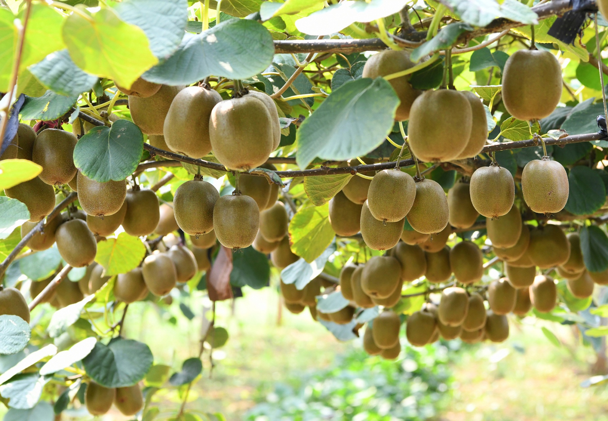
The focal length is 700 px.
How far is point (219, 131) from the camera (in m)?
0.60
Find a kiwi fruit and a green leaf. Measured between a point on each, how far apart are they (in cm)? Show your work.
Kiwi fruit: pixel (191, 121), depth ≈ 61.9 cm
Green leaf: pixel (218, 54), depth ≈ 58.6 cm
Difference in the image plane ≈ 6.0 cm
Depth difference = 61.9 − 58.6 = 3.3 cm
Total distance = √(difference in the image plane² + depth difference²) = √(6.0² + 3.3²) = 6.8 cm
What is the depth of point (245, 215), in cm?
73.2
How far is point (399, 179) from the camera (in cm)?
70.4
